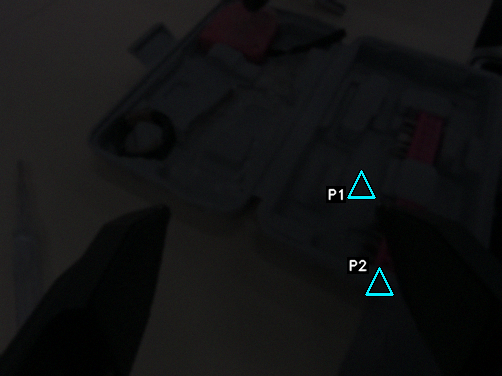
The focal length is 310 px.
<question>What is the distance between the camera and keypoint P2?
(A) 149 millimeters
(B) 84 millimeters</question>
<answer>(A)</answer>
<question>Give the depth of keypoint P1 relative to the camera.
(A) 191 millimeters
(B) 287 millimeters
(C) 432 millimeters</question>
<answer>(A)</answer>
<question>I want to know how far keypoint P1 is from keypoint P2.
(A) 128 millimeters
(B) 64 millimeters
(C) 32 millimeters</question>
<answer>(B)</answer>
